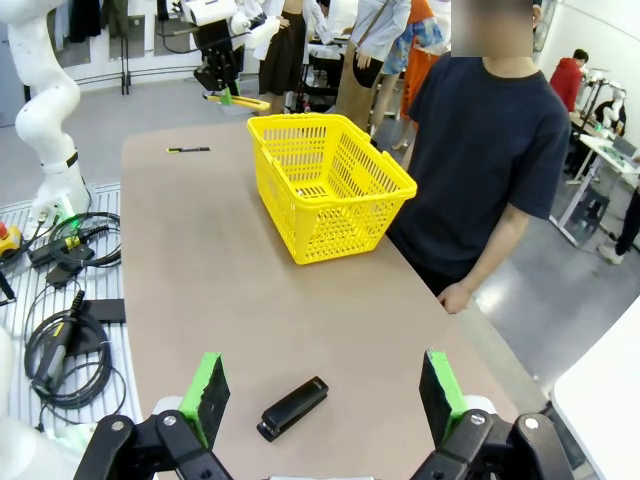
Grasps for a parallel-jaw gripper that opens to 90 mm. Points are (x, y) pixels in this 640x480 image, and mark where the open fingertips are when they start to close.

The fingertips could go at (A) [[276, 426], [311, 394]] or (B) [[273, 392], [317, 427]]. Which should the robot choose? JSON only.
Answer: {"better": "B", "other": "too_narrow"}

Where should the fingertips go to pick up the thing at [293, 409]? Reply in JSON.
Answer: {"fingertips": [[279, 392], [307, 430]]}

